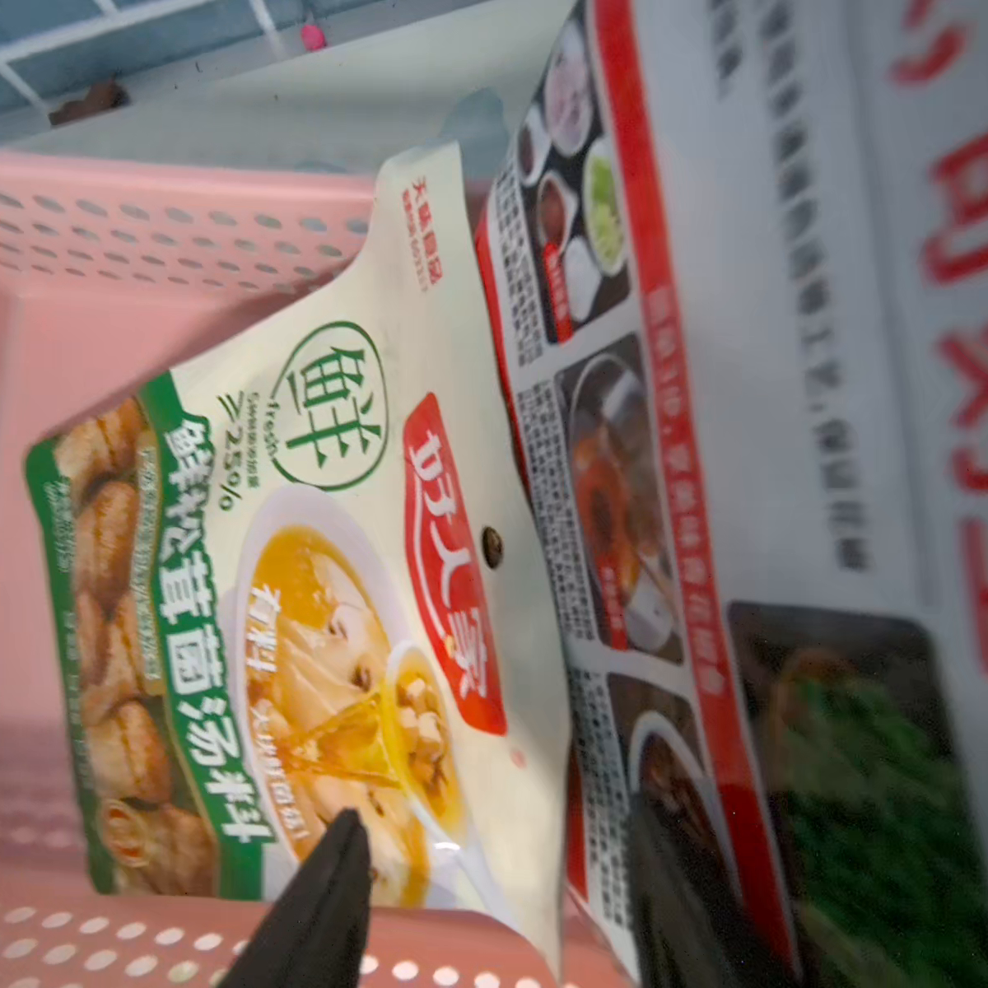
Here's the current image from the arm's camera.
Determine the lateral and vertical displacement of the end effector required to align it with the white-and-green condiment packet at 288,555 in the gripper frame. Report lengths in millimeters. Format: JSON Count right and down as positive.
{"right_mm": -59, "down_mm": -4}
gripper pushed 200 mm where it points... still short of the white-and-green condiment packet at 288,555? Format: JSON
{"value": false}
